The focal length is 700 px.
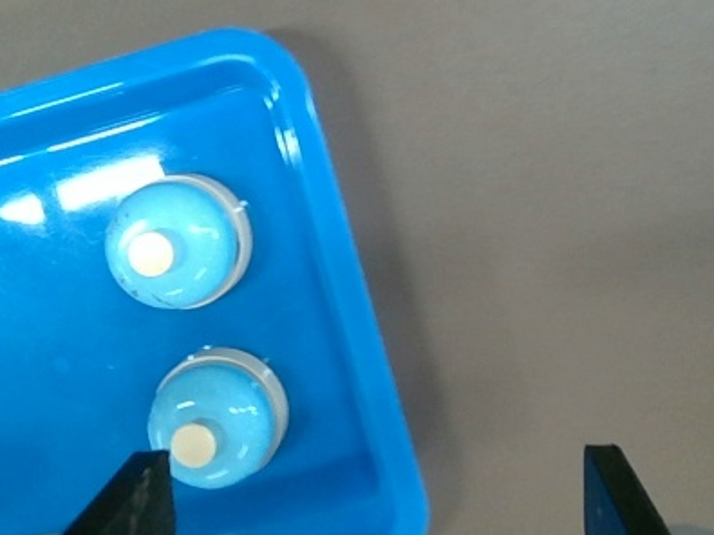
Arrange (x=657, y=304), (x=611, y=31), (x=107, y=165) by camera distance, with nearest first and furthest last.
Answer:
(x=611, y=31) → (x=657, y=304) → (x=107, y=165)

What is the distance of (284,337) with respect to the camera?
1.155 feet

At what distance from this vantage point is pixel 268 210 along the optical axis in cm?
34.1

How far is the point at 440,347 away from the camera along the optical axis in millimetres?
343

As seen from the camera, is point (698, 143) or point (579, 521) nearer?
point (698, 143)

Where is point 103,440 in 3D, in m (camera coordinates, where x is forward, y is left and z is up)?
(0.376, 0.127, -0.086)

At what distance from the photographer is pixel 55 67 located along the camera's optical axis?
1.131 feet

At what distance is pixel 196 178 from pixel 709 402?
26.8 cm

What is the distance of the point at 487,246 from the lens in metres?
0.331

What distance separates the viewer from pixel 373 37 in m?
0.320

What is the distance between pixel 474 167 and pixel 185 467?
187mm

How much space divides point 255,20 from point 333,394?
0.605 ft

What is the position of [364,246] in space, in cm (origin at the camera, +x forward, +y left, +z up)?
(33.9, -0.4, 1.1)

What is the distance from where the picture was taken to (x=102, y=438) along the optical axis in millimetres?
376

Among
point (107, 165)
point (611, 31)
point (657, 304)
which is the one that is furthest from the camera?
point (107, 165)

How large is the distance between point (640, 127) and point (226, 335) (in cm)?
22.3

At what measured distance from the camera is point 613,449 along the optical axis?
143 millimetres

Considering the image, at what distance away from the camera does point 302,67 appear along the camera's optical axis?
1.073 feet

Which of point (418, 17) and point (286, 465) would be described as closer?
point (418, 17)

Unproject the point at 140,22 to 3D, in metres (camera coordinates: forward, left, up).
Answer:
(0.334, 0.103, 0.117)

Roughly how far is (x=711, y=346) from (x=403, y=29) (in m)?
0.210

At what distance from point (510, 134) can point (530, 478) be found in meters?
0.170
